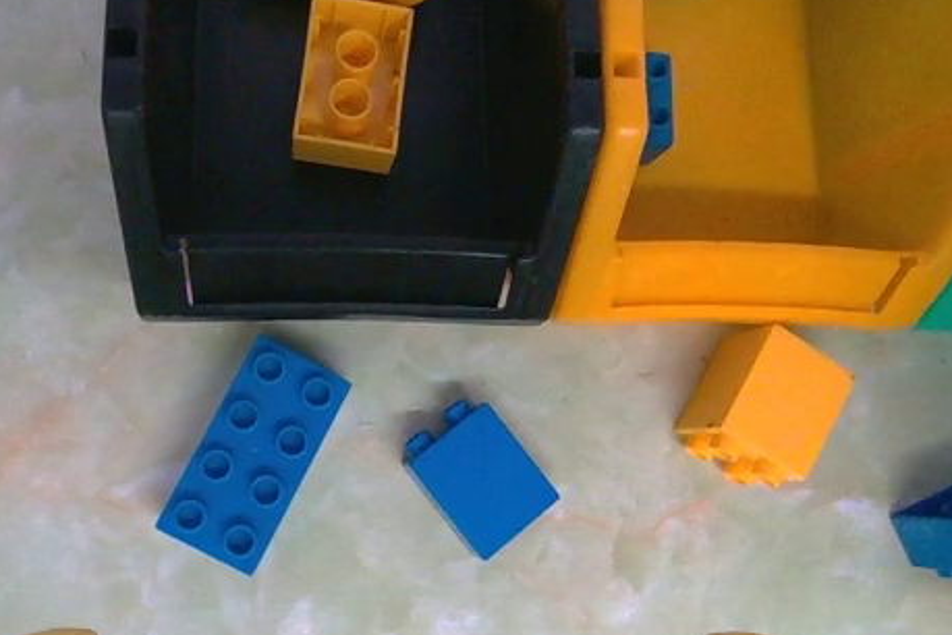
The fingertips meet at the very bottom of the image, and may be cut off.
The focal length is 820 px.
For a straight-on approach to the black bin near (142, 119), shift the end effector 0.06 metres to the left and 0.03 metres up.
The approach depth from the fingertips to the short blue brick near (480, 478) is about 0.13 metres.
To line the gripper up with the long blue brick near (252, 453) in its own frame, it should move 0.04 metres to the left and 0.07 metres down.
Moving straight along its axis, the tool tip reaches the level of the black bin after 0.12 metres.
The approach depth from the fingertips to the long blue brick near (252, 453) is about 0.13 metres.
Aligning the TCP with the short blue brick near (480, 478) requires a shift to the right.
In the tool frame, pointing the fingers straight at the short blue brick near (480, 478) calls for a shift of 0.02 metres to the right and 0.08 metres down.
